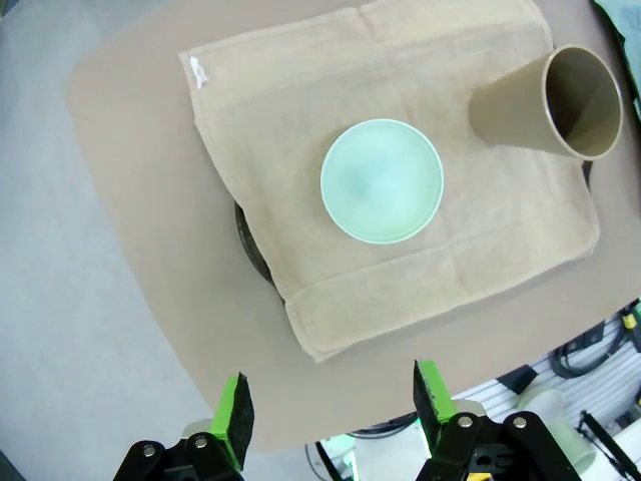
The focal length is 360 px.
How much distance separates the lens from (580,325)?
482 millimetres

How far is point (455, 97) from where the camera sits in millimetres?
367

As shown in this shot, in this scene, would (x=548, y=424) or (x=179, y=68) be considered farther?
(x=548, y=424)

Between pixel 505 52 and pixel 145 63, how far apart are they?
0.417 m

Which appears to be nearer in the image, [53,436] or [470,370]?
[470,370]

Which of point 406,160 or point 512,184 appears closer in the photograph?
point 406,160

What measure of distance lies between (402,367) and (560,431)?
478 millimetres

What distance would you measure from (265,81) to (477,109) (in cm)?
22.7

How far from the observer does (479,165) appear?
0.390m

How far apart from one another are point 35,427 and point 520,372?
5.574 ft

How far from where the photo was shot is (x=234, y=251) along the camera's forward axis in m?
0.397

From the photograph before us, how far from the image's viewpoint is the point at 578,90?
23.6cm

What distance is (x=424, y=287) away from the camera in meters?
0.423

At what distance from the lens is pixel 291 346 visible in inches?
17.19

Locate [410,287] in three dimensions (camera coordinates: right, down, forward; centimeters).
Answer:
(11.2, 4.6, 42.1)

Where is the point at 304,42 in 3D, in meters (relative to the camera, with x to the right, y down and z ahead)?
(-0.012, -0.216, 0.341)

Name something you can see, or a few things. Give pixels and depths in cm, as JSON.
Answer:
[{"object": "green bowl", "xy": [383, 180], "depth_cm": 35.7}]

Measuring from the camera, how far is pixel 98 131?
348 millimetres
